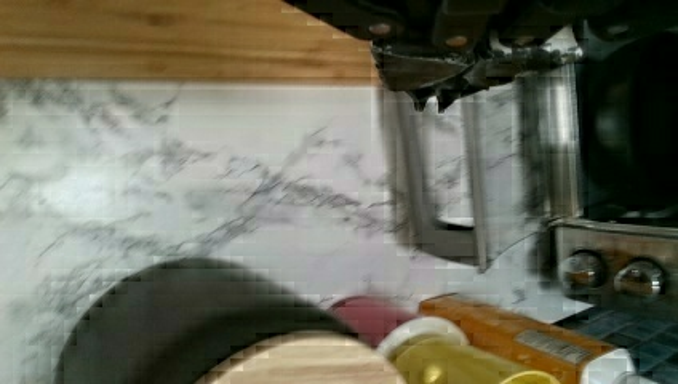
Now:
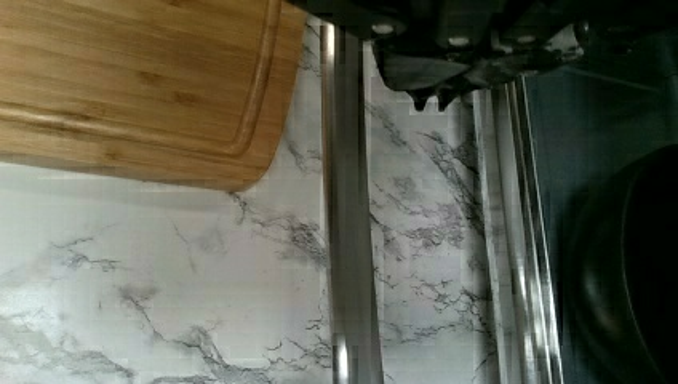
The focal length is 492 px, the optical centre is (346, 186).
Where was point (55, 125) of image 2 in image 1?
[308, 57]
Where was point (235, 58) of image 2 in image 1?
out of view
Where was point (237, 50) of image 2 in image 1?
out of view
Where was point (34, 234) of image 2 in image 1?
[297, 128]
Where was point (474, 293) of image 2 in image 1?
[522, 134]
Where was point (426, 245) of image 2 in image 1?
[497, 106]
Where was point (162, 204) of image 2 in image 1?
[357, 99]
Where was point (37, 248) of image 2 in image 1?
[300, 137]
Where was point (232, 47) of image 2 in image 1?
out of view
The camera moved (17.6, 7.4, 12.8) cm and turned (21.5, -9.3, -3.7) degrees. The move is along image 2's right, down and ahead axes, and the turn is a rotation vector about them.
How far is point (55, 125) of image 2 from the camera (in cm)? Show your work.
Same point in image 1: (308, 57)
Lens distortion: small
Without the rotation = (308, 57) rotated by (-21.5, 9.3, 3.7) degrees = (391, 245)
Disparity in x = 391 - 55 = 336 px
Pixels from centre = 391 - 346 = 45 px
Depth = (focal length * move right - pixels from centre * move ahead) / disparity = (492 * 17.6 - 45 * 12.8) / 336 = (8659.2 - 576) / 336 = 8083.2 / 336 = 24.1 cm
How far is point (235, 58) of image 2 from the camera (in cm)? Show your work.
Same point in image 1: out of view, so can't triangulate
Estimated depth ~ 28.6 cm
